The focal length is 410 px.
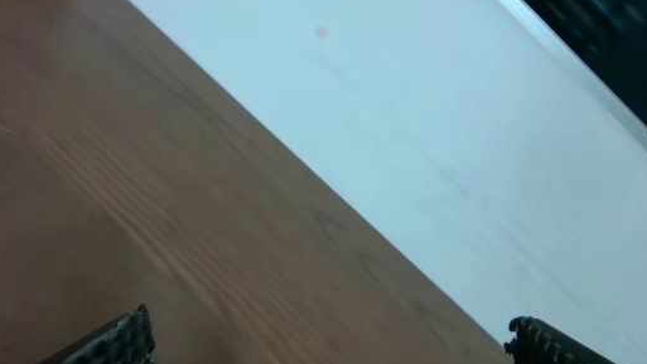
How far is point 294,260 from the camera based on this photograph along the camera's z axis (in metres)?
0.454

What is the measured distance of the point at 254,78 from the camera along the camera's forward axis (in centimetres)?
62.4

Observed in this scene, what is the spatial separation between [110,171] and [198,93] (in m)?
0.237

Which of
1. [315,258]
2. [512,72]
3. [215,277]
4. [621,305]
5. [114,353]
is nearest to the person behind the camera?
[114,353]

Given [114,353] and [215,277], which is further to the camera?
[215,277]

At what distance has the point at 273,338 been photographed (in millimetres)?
354

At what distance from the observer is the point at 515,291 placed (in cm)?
63.8

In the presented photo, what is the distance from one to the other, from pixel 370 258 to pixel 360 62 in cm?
27.8

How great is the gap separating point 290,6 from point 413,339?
476 mm

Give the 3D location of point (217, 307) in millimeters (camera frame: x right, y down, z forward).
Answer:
(-87, 104, 338)

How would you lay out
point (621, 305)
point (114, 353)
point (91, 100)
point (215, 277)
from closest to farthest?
point (114, 353) → point (215, 277) → point (91, 100) → point (621, 305)

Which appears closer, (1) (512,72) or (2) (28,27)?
(2) (28,27)

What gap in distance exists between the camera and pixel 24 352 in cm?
22.9

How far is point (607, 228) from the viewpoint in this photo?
0.577 meters

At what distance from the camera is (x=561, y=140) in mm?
554

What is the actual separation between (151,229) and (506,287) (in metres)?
0.542

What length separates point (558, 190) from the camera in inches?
22.63

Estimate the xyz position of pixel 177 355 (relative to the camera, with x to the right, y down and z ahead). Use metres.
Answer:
(-0.102, 0.121, 0.285)

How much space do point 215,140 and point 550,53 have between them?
44.8cm

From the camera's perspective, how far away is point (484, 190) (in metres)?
0.597

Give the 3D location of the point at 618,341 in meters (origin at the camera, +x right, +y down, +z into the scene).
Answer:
(0.478, 0.259, 0.627)

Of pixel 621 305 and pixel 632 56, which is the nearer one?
pixel 632 56

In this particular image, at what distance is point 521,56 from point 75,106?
0.523m
